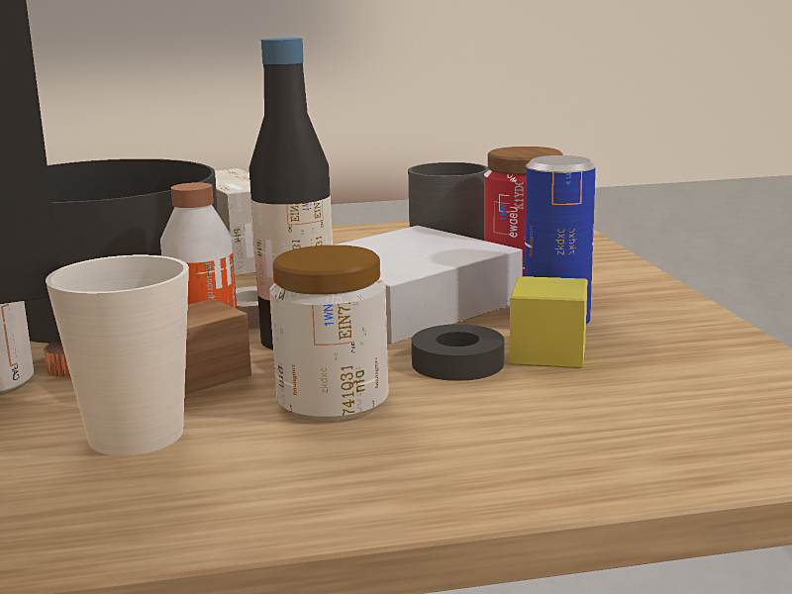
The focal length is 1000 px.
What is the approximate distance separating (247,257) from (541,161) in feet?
1.10

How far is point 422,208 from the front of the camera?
0.95 meters

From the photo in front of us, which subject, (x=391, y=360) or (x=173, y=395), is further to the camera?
(x=391, y=360)

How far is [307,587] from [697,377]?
33.7cm

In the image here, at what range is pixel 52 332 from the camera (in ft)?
2.62

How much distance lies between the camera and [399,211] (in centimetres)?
522.4

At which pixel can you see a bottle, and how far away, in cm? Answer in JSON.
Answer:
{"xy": [285, 172], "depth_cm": 72.8}

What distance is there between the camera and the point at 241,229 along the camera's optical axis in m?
0.97

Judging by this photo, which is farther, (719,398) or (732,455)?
(719,398)

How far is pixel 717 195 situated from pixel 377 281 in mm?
5097

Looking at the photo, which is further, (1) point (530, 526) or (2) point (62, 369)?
(2) point (62, 369)

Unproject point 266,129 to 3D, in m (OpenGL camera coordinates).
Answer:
(-0.094, 0.123, -0.734)

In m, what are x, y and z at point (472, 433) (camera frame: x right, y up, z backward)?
(0.048, -0.084, -0.623)

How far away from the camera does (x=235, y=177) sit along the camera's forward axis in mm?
1030

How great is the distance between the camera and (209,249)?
0.74 metres

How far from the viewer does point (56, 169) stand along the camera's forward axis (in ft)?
3.06

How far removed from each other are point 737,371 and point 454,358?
20.0 centimetres

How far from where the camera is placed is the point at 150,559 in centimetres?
49.4
